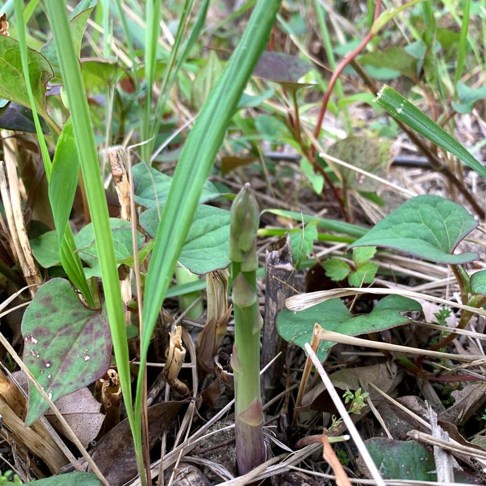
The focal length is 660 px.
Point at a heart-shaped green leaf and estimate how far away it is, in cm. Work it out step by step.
Pixel: (342, 320)
Edges: (278, 330), (421, 308)
Span in the image = √((421 - 278)² + (330 - 308)²) = 145 px
True span ≈ 7.6 cm
Distance from the camera = focal length × true span / span in the image = 660 × 7.6 / 145 = 34.6 cm
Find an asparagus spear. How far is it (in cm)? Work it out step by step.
Pixel: (247, 331)
Edges: (243, 187), (250, 469)
Span in the image = √((250 - 243)² + (469 - 187)²) = 282 px
True span ≈ 12.5 cm
Distance from the camera = focal length × true span / span in the image = 660 × 12.5 / 282 = 29.3 cm
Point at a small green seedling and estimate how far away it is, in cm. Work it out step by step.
Pixel: (353, 267)
Edges: (326, 272), (375, 263)
Span in the image = √((375 - 326)² + (272 - 263)²) = 50 px
True span ≈ 3.1 cm
Distance from the camera = focal length × true span / span in the image = 660 × 3.1 / 50 = 40.9 cm
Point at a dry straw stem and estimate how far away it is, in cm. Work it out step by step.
Pixel: (124, 212)
Edges: (119, 146), (128, 324)
Span in the image = √((128 - 119)² + (324 - 146)²) = 178 px
True span ≈ 10.0 cm
Distance from the camera = focal length × true span / span in the image = 660 × 10.0 / 178 = 37.1 cm
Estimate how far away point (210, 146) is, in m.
0.264
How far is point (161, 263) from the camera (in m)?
0.272
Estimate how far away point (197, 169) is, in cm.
26.5
